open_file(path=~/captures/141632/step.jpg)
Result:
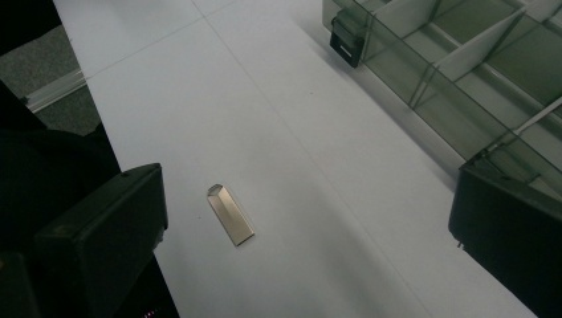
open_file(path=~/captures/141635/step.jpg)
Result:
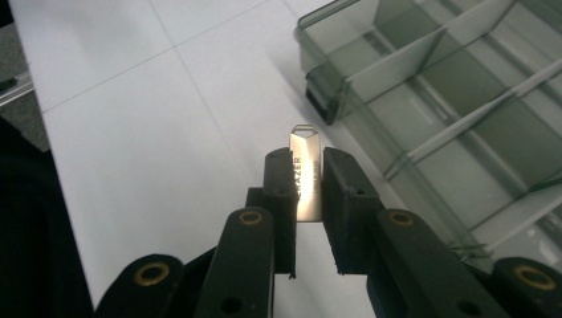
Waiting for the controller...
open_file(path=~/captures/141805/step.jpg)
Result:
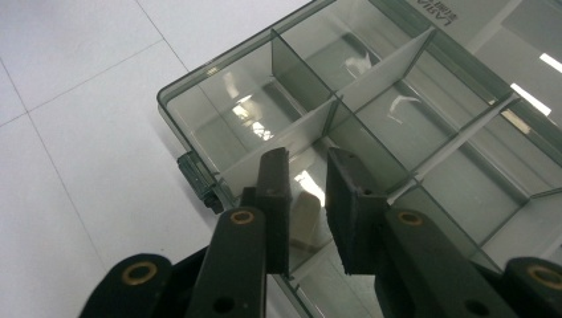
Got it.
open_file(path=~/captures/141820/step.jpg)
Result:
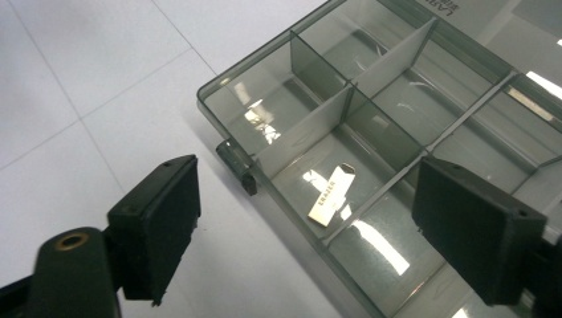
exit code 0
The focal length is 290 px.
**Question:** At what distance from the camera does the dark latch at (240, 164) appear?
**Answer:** 13.9 centimeters

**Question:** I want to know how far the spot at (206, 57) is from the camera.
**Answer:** 20.7 centimeters

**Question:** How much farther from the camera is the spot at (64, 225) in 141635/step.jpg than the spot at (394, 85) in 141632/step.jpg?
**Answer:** 3.5 centimeters

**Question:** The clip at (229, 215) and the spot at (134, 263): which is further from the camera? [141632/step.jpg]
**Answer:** The clip at (229, 215)

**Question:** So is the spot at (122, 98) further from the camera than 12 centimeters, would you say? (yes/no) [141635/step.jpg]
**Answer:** Yes

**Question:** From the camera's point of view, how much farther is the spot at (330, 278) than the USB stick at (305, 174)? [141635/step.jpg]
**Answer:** 5.6 centimeters

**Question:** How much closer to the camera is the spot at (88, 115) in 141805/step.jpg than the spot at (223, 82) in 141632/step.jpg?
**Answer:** 4.1 centimeters

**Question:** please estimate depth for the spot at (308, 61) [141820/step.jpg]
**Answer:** 16.5 centimeters

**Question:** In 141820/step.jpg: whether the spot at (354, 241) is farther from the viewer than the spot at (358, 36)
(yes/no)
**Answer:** No

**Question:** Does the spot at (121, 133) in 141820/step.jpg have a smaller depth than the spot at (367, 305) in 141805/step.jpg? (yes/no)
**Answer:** No

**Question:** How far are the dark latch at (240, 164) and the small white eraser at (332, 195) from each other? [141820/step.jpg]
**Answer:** 5.7 centimeters

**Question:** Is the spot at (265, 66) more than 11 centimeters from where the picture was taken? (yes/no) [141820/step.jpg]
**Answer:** Yes

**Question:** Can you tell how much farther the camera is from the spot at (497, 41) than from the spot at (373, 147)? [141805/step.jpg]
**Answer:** 6.3 centimeters

